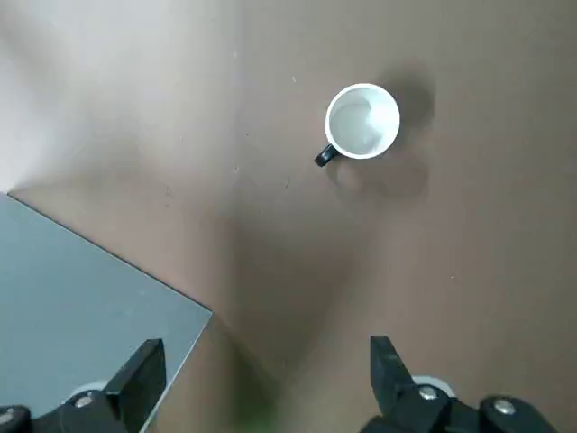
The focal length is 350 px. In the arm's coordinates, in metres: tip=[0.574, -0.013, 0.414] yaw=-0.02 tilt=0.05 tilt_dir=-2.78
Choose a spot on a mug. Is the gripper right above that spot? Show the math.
Mug: at (363, 123)
Where the gripper would land: (297, 217)
Gap right in the image ≈ 0.102 m
Gap up in the image ≈ 0.145 m
Image right, in the arm's axes = (cos(yaw), sin(yaw)) = (cos(-0.02), sin(-0.02)) = (1.000, -0.020)
Image up, in the arm's axes = (-sin(yaw), cos(yaw)) = (0.020, 1.000)
Move = gap right · image right + gap up · image up = 0.102 · (1.000, -0.020) + 0.145 · (0.020, 1.000) = (0.105, 0.143) m
Goal = tip + move = (0.574, -0.013) + (0.105, 0.143) = (0.679, 0.130) m
Length of the move = √(0.105² + 0.143²) = 0.177 m
Lined up (within 0.02 m)? 0.177 ≥ 0.02, so no
